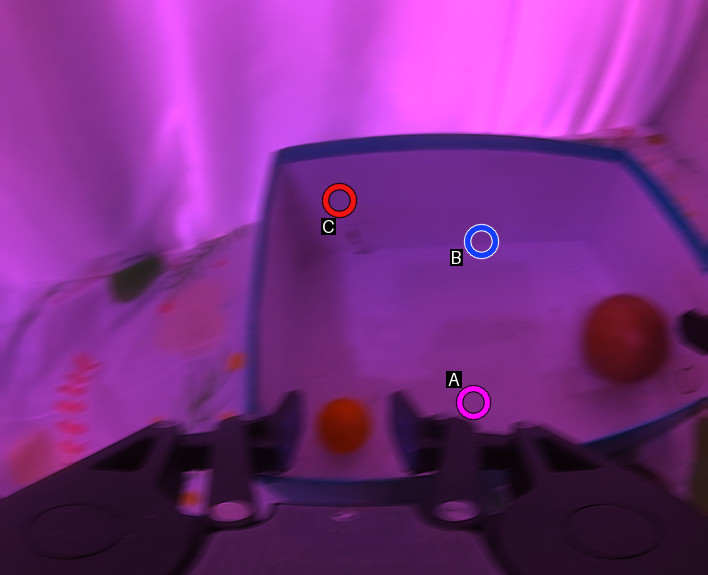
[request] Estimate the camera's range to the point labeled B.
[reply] 32.5 centimeters
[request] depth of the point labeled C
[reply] 28.2 centimeters
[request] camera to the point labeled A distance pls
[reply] 23.7 centimeters
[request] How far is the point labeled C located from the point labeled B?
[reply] 13.3 centimeters
